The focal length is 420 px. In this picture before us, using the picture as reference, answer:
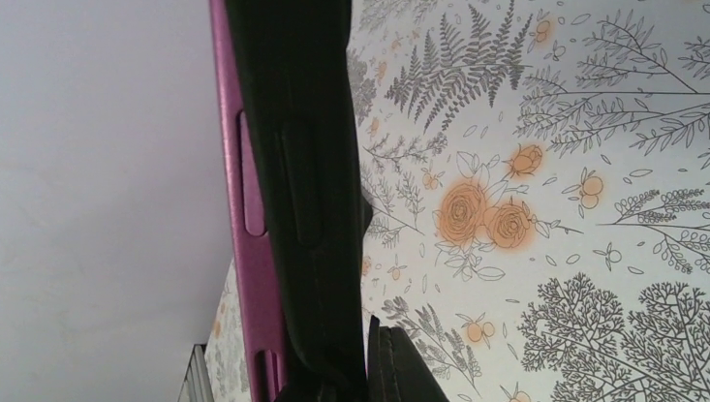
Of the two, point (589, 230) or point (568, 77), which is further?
point (568, 77)

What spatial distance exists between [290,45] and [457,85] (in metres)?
0.286

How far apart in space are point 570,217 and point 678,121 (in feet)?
0.206

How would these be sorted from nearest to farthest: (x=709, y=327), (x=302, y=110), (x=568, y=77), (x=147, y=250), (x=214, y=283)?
(x=302, y=110)
(x=709, y=327)
(x=568, y=77)
(x=147, y=250)
(x=214, y=283)

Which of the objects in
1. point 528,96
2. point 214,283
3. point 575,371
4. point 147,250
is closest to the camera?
point 575,371

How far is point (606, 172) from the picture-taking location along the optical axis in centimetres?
20.4

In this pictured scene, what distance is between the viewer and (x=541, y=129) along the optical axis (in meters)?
0.241

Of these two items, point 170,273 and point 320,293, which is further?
point 170,273

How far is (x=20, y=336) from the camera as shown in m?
0.667

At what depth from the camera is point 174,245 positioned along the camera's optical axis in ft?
2.394

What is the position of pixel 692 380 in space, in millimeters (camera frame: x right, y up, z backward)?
(130, -69, -159)

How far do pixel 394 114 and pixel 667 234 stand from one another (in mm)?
242

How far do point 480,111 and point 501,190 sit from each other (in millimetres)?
62

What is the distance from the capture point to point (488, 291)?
0.817ft

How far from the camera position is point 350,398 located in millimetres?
69

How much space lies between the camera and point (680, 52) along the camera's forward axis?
187 mm

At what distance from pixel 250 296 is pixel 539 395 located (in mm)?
197

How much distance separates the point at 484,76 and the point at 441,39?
0.071 m

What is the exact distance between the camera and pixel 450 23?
335mm

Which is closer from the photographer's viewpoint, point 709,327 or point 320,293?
point 320,293

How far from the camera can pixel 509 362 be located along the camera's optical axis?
227 mm

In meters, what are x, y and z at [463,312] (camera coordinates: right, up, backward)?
(0.068, -0.070, -0.262)

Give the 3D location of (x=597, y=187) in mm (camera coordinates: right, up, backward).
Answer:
(120, 7, -206)
